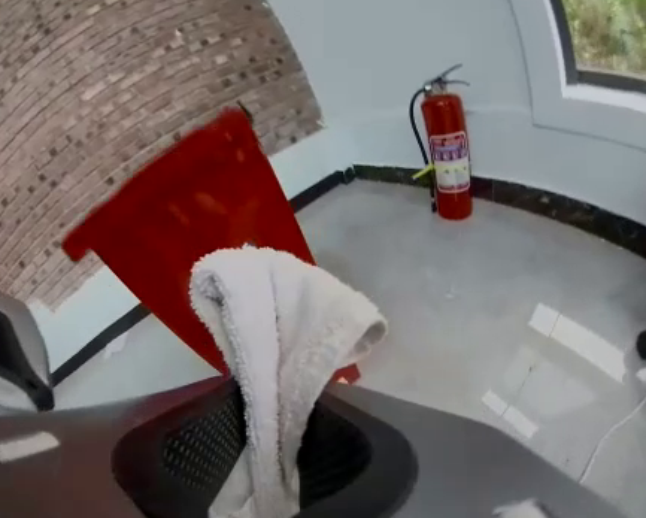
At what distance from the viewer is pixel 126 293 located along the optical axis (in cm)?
87.5

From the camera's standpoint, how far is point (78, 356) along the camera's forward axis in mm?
742

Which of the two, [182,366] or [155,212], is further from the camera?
[182,366]

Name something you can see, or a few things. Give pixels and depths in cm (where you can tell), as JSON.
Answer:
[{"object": "box", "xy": [191, 236], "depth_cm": 18.6}, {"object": "cloth", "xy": [281, 338]}]

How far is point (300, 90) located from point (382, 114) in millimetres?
507

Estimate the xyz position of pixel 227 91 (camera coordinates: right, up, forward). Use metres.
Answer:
(-0.426, 0.836, 0.905)

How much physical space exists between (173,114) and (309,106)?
73.8cm

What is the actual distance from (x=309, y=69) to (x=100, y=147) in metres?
1.138

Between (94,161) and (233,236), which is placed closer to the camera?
(233,236)

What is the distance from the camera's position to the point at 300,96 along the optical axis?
3.695 ft

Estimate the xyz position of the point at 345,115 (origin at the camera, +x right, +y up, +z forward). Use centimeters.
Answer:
(14.5, 76.0, 112.2)

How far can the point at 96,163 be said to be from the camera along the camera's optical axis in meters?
0.652

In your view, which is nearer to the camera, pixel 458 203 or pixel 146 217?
pixel 146 217

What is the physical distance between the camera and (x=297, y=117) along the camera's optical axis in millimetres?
1159

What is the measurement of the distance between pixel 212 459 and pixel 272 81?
140.6cm

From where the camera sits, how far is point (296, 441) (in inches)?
3.21

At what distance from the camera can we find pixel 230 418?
0.076 meters

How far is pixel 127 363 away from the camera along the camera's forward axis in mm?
688
